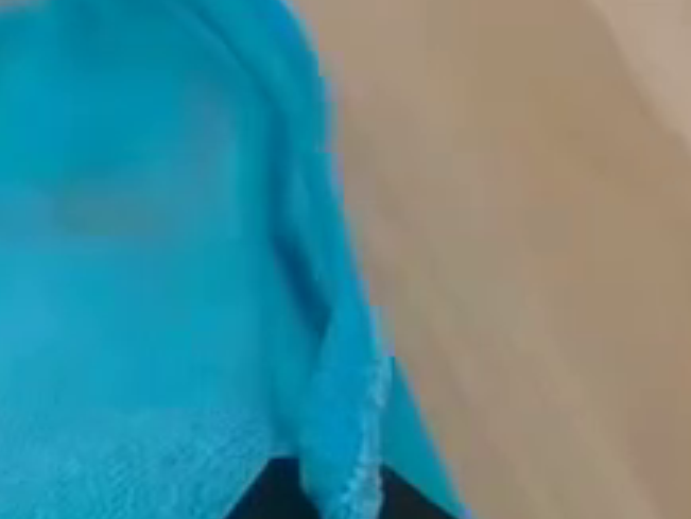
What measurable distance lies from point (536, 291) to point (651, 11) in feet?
0.32

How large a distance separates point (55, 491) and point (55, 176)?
3.09 inches

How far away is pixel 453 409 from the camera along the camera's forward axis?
19.8cm

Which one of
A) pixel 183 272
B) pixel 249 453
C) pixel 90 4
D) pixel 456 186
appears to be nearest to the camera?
pixel 249 453

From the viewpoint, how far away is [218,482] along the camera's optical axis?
0.18 metres

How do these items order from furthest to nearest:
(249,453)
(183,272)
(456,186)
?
1. (456,186)
2. (183,272)
3. (249,453)

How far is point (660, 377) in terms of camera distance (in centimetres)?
20.3

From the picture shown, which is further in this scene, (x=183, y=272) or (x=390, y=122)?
(x=390, y=122)

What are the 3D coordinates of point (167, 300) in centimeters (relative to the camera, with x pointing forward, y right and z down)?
(20.4, -3.6, 0.8)

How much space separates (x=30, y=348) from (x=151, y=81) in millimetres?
78

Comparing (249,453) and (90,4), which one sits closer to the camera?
(249,453)

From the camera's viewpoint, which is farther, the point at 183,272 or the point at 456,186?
the point at 456,186

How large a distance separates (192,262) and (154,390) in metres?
0.03

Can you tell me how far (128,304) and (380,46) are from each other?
3.97 inches

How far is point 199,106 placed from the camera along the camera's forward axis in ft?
0.78

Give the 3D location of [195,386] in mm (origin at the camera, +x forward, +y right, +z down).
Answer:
(191, -28, 24)

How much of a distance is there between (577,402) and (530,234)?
0.04 metres

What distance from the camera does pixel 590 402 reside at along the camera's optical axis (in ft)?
0.65

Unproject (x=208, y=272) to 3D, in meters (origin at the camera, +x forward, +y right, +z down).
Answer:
(0.209, -0.028, 0.003)

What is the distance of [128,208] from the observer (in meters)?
0.22

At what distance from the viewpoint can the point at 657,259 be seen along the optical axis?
0.727 feet

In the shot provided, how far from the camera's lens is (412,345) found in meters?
0.21

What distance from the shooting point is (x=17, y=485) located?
178mm
